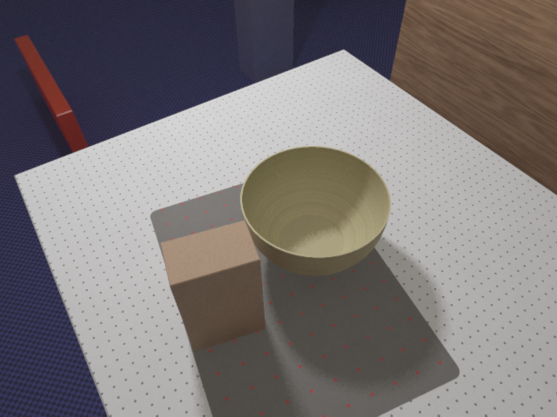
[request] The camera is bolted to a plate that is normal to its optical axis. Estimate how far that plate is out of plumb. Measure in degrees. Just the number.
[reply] 49
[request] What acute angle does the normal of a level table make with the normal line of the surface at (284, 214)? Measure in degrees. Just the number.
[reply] 40
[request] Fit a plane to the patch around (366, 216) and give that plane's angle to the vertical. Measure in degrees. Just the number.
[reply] 33
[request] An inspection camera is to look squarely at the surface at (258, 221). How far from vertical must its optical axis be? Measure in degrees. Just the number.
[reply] 55
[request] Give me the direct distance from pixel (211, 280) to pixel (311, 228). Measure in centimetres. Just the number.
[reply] 22.3
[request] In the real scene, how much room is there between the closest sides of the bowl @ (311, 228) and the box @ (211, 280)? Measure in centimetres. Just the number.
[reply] 1.8
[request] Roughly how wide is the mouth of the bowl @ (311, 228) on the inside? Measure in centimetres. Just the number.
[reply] 16.8
